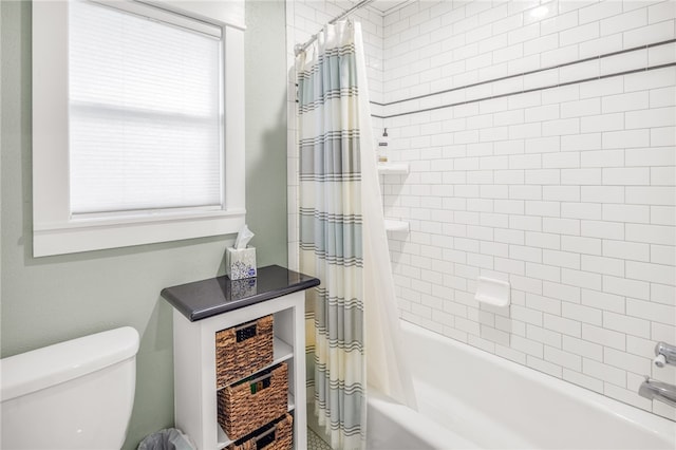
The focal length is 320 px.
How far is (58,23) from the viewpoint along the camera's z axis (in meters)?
1.15

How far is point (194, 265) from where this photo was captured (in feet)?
5.02

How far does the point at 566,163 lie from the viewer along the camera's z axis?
161 cm

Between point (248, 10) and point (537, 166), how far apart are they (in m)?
1.70

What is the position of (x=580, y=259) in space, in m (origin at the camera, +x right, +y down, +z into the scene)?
(1.20, 0.17, 1.60)

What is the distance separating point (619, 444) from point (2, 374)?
234 centimetres

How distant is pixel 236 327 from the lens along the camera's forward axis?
1357 millimetres

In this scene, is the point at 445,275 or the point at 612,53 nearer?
the point at 612,53

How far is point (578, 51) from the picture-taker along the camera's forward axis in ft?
5.10

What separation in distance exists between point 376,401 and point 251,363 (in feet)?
2.07

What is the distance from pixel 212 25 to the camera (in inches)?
60.9

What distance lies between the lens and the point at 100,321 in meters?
1.29

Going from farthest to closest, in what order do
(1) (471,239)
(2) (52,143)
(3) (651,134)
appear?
(1) (471,239) → (3) (651,134) → (2) (52,143)

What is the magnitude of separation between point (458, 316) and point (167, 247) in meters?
1.76

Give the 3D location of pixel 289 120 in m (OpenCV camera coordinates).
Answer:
(-0.27, -0.59, 1.85)

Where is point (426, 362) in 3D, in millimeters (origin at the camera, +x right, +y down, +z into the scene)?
(603, 942, 2217)

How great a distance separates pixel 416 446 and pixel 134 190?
63.0 inches

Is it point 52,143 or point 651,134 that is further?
point 651,134

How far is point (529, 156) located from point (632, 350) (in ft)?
3.34

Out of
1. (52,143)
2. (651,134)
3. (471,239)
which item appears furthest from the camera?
(471,239)

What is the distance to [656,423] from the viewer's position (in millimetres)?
1374

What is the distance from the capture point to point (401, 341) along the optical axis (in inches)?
59.7

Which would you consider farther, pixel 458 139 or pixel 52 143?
pixel 458 139
